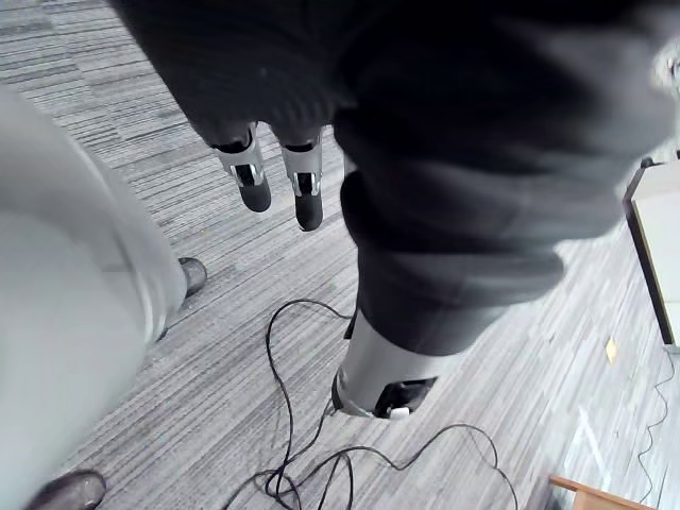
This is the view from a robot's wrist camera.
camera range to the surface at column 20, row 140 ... 7 inches.
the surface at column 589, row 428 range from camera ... 56 inches.
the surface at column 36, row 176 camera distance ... 7 inches.
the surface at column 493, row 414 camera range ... 39 inches.
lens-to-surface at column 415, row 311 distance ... 3 inches.
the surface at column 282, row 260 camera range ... 26 inches.
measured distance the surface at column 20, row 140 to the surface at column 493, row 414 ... 46 inches.
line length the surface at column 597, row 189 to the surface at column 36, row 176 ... 10 inches.
